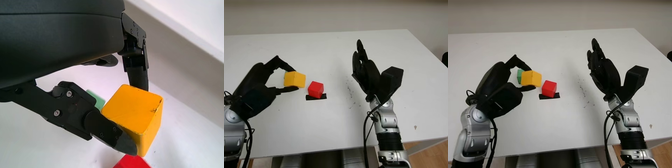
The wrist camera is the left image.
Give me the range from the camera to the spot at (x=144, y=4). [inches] Approximately 18.7 inches
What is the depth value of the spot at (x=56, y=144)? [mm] Approximately 224 millimetres
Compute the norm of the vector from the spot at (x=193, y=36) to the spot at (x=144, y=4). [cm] Approximately 20.3 centimetres
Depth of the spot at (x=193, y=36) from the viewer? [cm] Approximately 51.7 centimetres
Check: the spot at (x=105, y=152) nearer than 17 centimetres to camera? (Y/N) N
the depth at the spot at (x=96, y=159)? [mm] Approximately 237 millimetres
